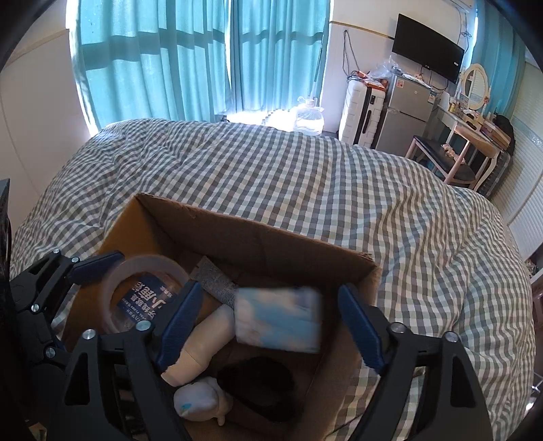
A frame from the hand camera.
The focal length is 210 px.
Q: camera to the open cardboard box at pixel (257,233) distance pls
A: Looks like 0.150 m.
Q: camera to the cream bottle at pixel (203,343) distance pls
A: Looks like 0.161 m.
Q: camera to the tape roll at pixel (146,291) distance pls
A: Looks like 0.162 m.
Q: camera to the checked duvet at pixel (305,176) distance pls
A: Looks like 0.333 m.
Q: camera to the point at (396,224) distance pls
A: Looks like 0.269 m.
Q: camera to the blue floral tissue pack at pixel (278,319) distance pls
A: Looks like 0.166 m.
